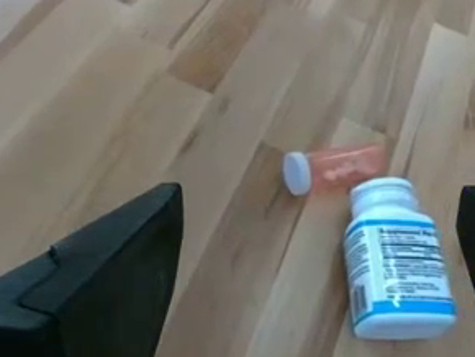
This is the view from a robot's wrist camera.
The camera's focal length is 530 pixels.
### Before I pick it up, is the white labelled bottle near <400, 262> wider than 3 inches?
no

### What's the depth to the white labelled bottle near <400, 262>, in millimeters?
282 millimeters from the camera.

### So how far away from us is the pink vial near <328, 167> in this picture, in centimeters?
34.0 centimeters from the camera.

